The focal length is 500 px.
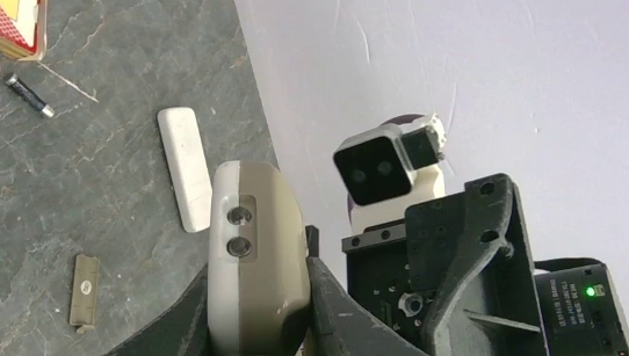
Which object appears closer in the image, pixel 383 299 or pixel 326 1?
pixel 383 299

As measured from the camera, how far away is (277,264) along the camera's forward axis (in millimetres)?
103

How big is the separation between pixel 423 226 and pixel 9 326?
0.283m

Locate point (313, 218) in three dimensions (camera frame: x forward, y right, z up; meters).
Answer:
(0.834, -0.003, -0.068)

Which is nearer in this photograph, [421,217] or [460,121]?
[421,217]

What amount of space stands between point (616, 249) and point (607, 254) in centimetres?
1.3

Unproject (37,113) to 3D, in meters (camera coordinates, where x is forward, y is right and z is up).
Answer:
(0.377, -0.217, 0.051)

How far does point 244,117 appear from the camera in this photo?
0.706 metres

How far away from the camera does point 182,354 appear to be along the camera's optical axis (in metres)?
0.077

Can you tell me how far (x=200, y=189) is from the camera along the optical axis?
1.778ft

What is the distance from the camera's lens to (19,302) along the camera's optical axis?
332 mm

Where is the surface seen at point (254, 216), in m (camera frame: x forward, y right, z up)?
(0.109, -0.013, -0.008)

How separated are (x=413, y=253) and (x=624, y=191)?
55.3 centimetres

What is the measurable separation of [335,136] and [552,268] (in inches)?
19.84

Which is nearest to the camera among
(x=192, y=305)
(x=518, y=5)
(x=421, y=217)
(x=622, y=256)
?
(x=192, y=305)

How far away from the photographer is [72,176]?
397mm

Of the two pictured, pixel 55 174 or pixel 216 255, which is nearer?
pixel 216 255

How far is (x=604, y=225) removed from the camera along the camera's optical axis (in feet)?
2.351

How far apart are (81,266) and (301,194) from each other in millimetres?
471

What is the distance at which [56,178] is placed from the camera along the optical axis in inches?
15.03

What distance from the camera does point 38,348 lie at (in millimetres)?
340

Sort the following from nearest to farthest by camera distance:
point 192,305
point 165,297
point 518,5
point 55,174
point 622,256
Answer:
point 192,305 → point 55,174 → point 165,297 → point 518,5 → point 622,256

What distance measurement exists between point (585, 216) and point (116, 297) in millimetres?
624
